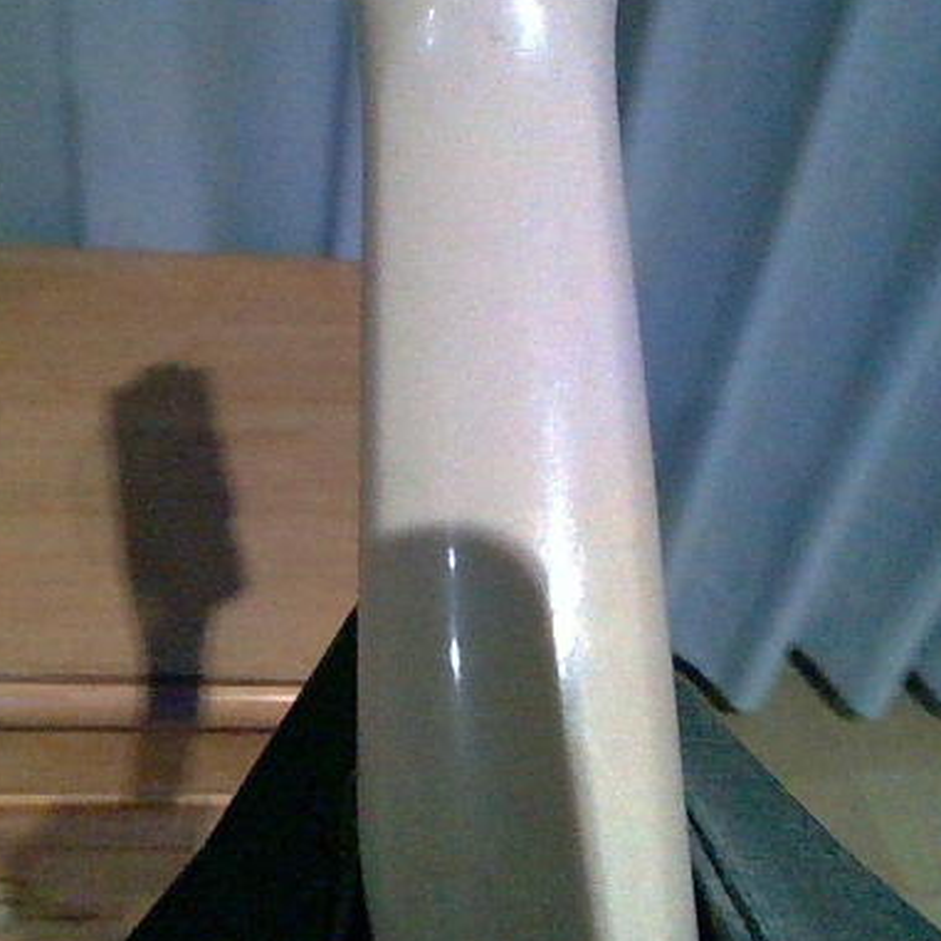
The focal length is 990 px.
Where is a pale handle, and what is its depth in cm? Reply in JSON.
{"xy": [519, 769], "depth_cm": 6.7}
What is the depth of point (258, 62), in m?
0.668
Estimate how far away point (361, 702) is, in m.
0.074
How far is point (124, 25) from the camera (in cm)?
64.8
